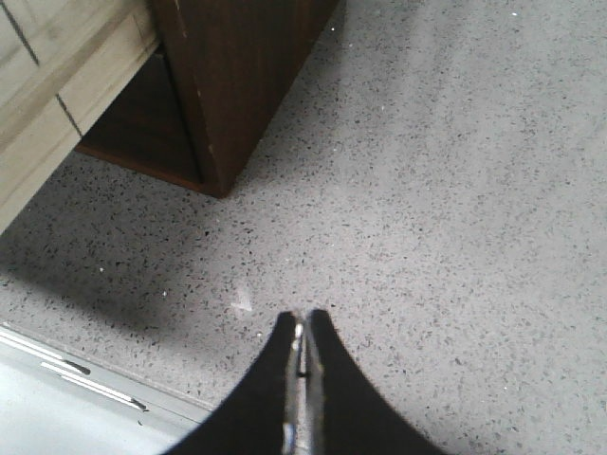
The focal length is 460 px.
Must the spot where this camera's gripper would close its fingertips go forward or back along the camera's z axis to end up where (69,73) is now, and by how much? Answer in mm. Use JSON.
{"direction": "forward", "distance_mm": 49}

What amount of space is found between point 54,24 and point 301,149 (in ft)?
0.631

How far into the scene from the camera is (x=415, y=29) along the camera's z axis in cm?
39.9

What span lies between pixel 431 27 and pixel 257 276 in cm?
27.1

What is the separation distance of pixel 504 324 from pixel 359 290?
8.2 cm

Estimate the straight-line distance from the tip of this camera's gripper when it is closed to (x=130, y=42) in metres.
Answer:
0.146

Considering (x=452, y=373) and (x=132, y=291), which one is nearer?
(x=452, y=373)

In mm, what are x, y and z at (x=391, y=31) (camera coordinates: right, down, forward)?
(72, -158, 398)

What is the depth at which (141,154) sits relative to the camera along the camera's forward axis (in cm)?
29.1

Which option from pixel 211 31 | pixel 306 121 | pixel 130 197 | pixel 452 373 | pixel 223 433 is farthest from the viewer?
pixel 306 121

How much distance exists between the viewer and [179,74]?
0.713 feet

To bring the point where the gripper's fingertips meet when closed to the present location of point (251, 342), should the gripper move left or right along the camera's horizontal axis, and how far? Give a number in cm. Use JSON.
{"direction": "left", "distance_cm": 3.1}

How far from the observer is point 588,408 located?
0.788 ft

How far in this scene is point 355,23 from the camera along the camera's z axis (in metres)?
0.402

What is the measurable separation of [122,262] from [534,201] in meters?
0.265

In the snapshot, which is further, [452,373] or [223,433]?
[452,373]

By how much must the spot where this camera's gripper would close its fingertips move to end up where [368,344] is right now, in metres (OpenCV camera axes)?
(0.033, 0.039, 0.140)

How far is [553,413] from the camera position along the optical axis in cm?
23.9

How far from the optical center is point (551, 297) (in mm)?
272

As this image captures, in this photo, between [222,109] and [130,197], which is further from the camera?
[130,197]

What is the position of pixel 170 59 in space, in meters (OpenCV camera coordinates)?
(-0.062, -0.072, 0.211)

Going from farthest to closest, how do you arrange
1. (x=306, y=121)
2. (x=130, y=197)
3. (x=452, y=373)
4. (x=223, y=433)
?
(x=306, y=121) > (x=130, y=197) > (x=452, y=373) > (x=223, y=433)

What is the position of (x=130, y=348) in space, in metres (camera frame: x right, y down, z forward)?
(-0.097, 0.072, 0.256)

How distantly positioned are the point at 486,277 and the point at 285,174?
14.3cm

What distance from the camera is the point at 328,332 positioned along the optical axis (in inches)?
4.00

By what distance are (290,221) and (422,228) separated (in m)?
0.084

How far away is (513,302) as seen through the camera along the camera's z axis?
0.885 ft
